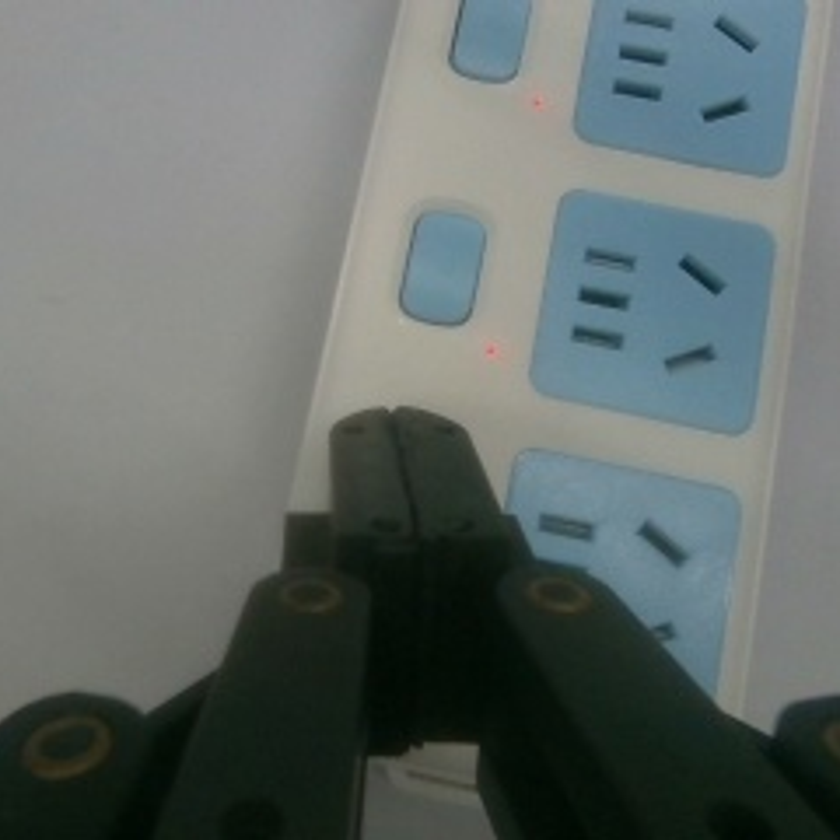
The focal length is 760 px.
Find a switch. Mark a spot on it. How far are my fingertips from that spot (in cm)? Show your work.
Where the fingertips would meet: at (384, 464), depth ≈ 11.2 cm
Switch: at (442, 267), depth ≈ 12.2 cm
Ahead = object depth − fingertip depth = 12.2 − 11.2 = 1.0 cm
Right of the fingertips ≈ 1.0 cm
Down from the fingertips ≈ -3.1 cm
Straight-line distance = √(ahead² + right² + down²) = √(1.0² + 1.0² + (-3.1)²) = 3.4 cm
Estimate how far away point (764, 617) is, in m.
0.14
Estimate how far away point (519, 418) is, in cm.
11.7
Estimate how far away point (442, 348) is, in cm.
12.0
